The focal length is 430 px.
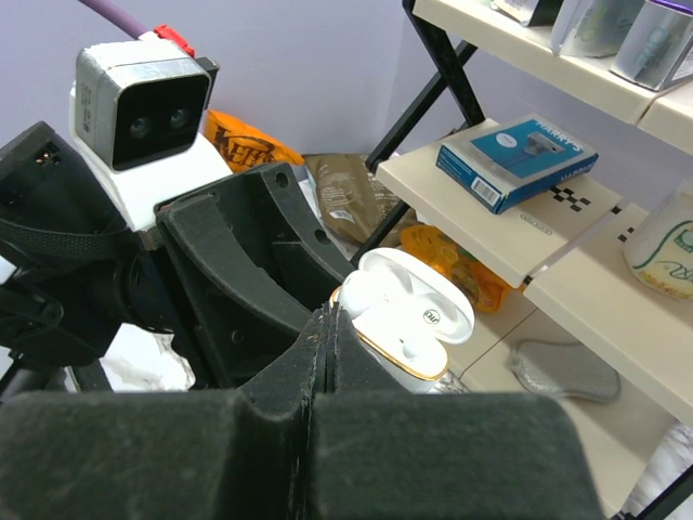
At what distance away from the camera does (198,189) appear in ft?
0.617

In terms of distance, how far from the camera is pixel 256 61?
686mm

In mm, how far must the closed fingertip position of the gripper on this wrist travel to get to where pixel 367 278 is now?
24

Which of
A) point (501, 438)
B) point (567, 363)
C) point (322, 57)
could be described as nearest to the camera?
point (501, 438)

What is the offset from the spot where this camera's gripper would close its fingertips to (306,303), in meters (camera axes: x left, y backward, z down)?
(0.015, -0.060, 0.001)

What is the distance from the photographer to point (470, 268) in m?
0.653

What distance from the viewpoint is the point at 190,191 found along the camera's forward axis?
190 mm

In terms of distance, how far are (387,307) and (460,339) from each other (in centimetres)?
3.3

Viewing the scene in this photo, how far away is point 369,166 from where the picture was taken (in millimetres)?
566

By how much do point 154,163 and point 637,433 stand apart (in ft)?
2.151

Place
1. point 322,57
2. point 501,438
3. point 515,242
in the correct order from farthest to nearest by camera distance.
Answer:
point 322,57 → point 515,242 → point 501,438

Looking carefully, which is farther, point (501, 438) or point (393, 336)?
point (393, 336)

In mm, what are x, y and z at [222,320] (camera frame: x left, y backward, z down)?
(54, -179, 24)

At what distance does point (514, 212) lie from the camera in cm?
51.6

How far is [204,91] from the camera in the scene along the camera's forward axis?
0.171m

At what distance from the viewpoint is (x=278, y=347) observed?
0.592 feet

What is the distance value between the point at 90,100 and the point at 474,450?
173 millimetres

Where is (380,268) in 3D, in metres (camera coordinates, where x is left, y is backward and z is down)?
(-0.013, -0.173, 0.002)

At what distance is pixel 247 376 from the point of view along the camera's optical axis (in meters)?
0.186

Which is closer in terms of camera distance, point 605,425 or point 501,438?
point 501,438

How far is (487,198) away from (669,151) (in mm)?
292

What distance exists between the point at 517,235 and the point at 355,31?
1.699 ft

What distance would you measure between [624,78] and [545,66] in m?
0.057

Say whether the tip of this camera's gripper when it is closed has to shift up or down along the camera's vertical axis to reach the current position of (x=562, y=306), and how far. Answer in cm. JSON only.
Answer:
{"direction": "down", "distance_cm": 2.4}

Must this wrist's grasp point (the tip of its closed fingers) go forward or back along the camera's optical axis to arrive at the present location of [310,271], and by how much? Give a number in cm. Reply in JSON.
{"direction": "forward", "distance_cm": 4.9}

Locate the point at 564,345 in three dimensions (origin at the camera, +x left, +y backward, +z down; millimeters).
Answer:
(-320, -628, 123)
